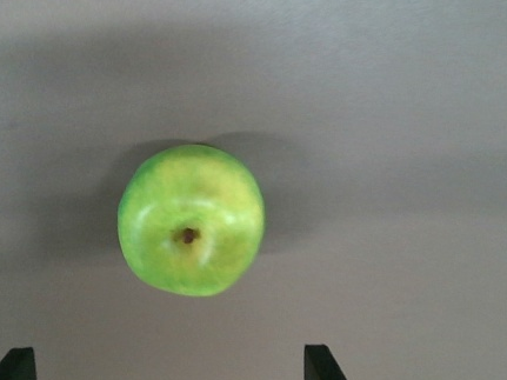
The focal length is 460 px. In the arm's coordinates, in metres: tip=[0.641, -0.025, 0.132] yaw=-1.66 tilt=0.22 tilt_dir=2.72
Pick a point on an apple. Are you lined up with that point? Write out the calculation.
Apple: pixel (191, 219)
Spot straight below the gripper: (187, 264)
Error right in the picture ≈ 0.002 m
Error up in the picture ≈ 0.023 m
Picture right, in the arm's axes = (cos(yaw), sin(yaw)) = (cos(-1.66), sin(-1.66)) = (-0.089, -0.996)
Picture up, in the arm's axes = (-sin(yaw), cos(yaw)) = (0.996, -0.089)
Move = error right × picture right + error up × picture up = 0.002 × (-0.089, -0.996) + 0.023 × (0.996, -0.089) = (0.023, -0.004) m
Goal = tip + move = (0.641, -0.025) + (0.023, -0.004) = (0.664, -0.029) m
Distance to move = √(0.023² + (-0.004)²) = 0.023 m
Lined up (within 0.02 m)? 0.023 ≥ 0.02, so no
